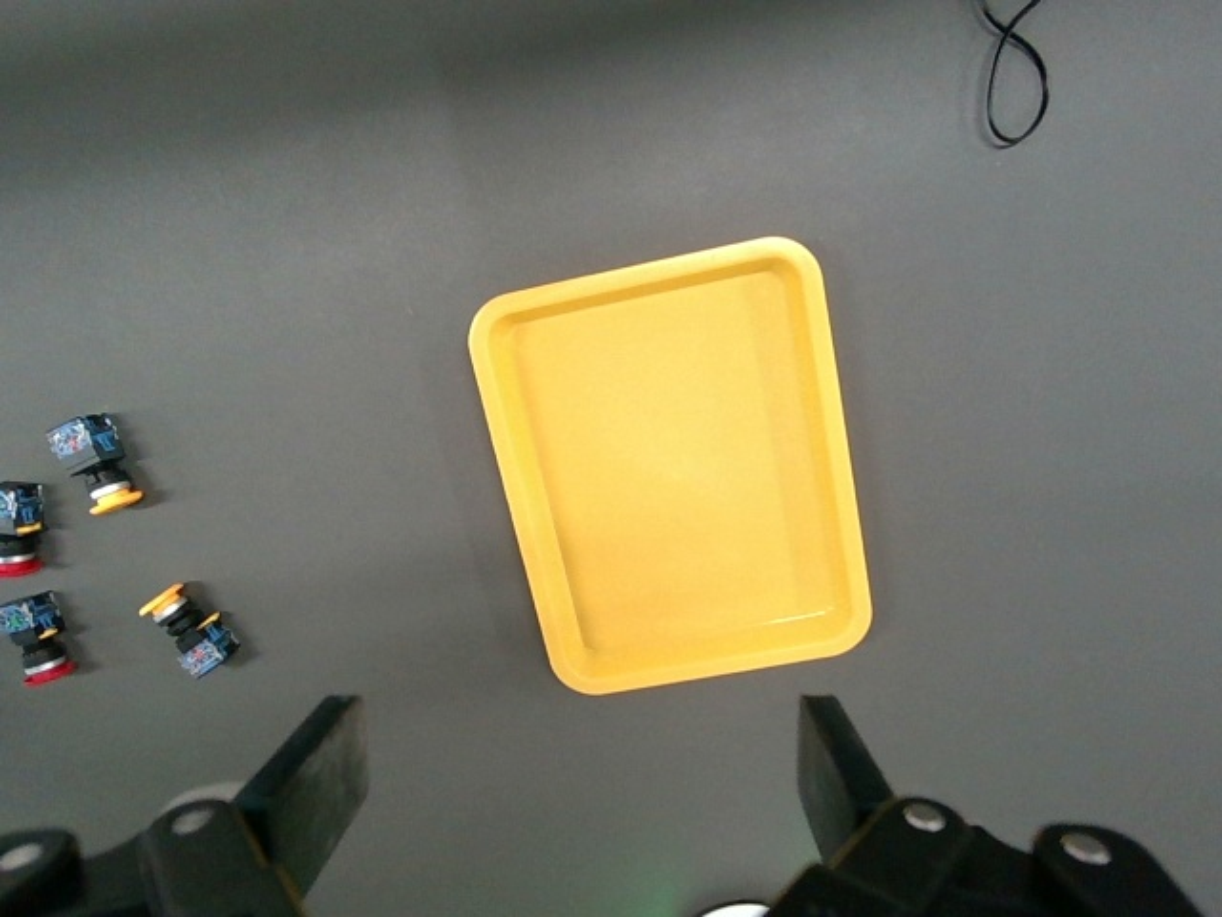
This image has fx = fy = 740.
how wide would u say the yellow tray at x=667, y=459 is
About 26.6 cm.

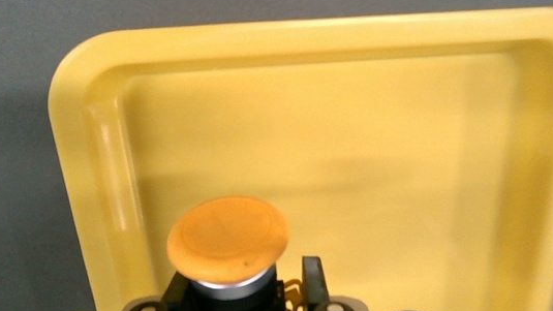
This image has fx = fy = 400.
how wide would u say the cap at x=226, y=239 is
About 3.9 cm.

